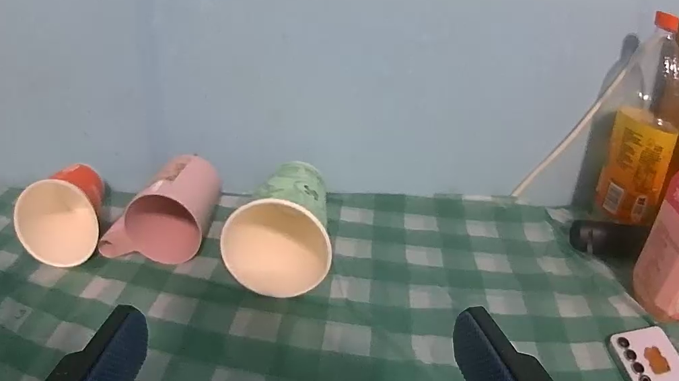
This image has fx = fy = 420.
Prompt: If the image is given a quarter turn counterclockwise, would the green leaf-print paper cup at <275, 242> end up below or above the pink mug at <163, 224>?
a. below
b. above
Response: b

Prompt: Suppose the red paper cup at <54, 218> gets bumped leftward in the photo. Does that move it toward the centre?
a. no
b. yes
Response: a

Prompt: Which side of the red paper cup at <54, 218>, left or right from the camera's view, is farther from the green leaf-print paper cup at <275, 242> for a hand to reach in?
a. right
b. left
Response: b

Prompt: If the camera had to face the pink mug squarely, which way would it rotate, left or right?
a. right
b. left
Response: b

